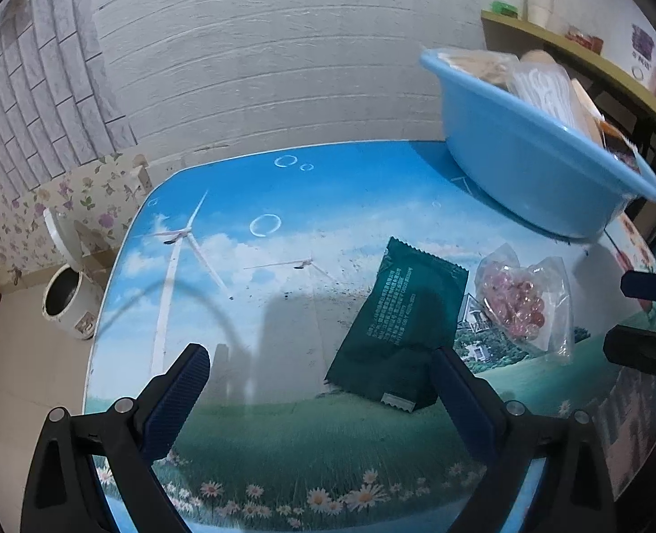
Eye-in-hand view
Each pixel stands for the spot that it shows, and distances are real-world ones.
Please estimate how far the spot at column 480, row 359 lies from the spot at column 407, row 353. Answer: Around 1.7 inches.
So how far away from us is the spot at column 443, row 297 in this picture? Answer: Roughly 5.3 inches.
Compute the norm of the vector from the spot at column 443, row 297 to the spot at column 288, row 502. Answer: They're about 4.9 inches apart.
